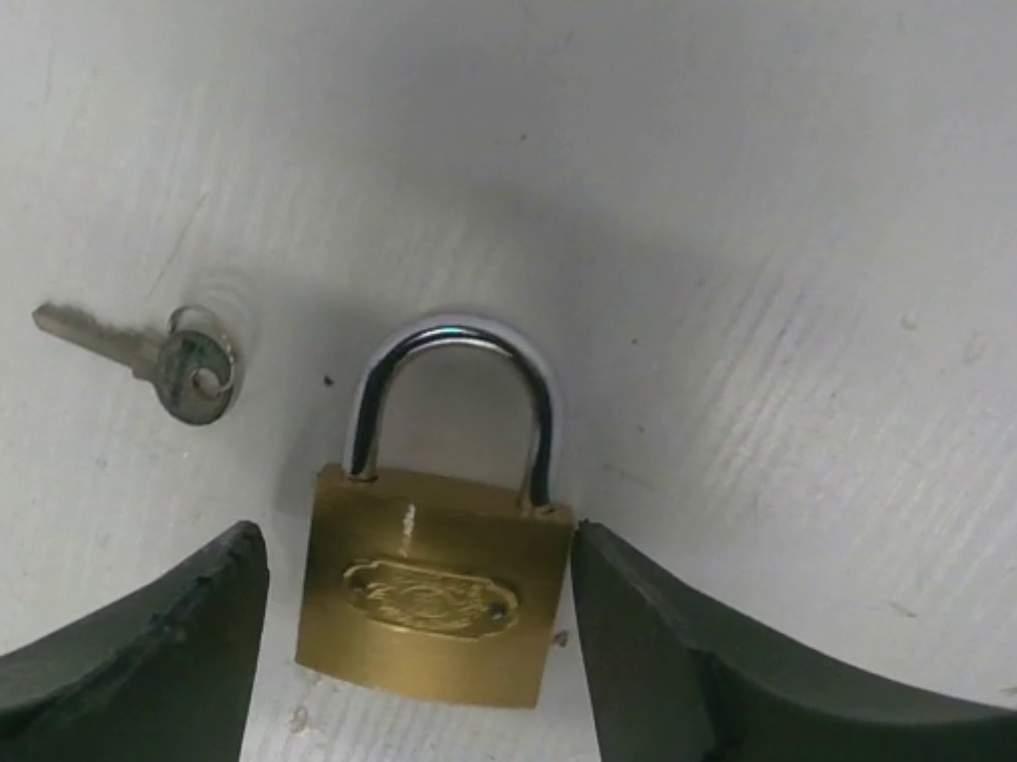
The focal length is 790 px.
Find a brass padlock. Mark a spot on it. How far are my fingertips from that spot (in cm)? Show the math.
Where the fingertips would meet: pixel (421, 539), depth ≈ 14.9 cm
Brass padlock: pixel (433, 572), depth ≈ 14.0 cm
Ahead = object depth - fingertip depth = 14.0 - 14.9 = -0.9 cm
Right of the fingertips ≈ 0.2 cm
Down from the fingertips ≈ 0.5 cm
Straight-line distance = √(ahead² + right² + down²) = √((-0.9)² + 0.2² + 0.5²) = 1.0 cm
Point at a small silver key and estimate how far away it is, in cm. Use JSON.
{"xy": [191, 364], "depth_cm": 15.2}
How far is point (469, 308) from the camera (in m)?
0.143
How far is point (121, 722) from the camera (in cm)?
7.8
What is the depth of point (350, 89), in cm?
13.7
